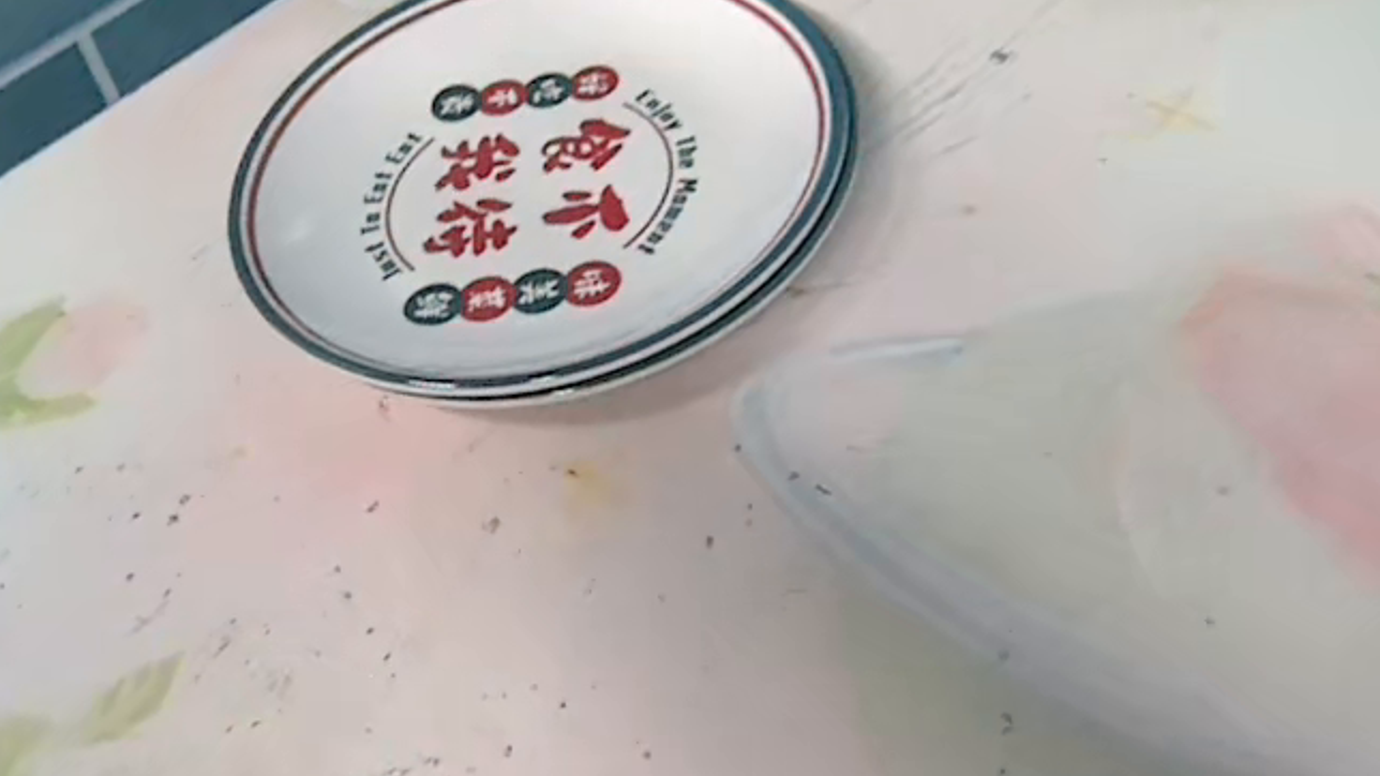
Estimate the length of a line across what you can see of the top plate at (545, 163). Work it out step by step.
Physical size ≈ 20.2 cm
Edge pixels: (261, 310), (822, 36)
Apparent size = √((822 - 261)² + (310 - 36)²) = 624 px
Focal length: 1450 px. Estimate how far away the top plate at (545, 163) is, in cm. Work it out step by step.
Distance = focal length · physical size / apparent size = 1450 · 20.2 / 624 = 46.9 cm
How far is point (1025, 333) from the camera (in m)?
0.416
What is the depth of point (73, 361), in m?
0.486
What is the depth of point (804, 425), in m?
0.409
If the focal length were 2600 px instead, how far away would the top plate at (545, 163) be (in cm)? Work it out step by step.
Distance = focal length · physical size / apparent size = 2600 · 20.2 / 624 = 84.2 cm
